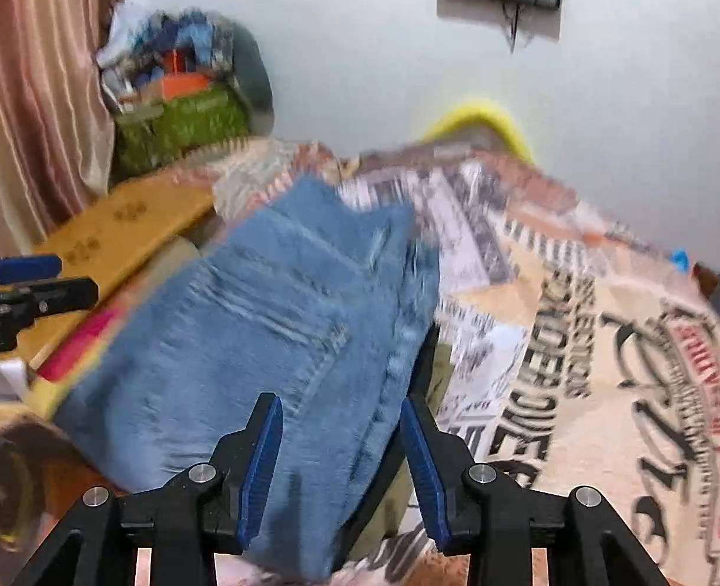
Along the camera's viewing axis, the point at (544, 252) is 41.0 centimetres out.
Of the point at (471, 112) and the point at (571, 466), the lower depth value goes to the point at (571, 466).
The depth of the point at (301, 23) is 113.4 centimetres.
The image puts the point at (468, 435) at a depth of 22.5 centimetres.
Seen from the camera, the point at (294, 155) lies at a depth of 84.5 centimetres.
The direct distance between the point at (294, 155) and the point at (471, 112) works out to 69.6 centimetres.
